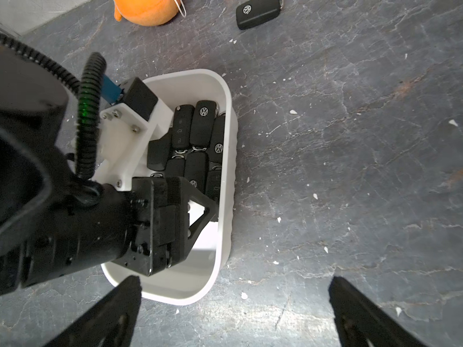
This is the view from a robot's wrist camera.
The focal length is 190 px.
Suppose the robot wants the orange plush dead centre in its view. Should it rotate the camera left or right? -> left
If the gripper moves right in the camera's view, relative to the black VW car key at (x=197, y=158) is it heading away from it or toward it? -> away from it
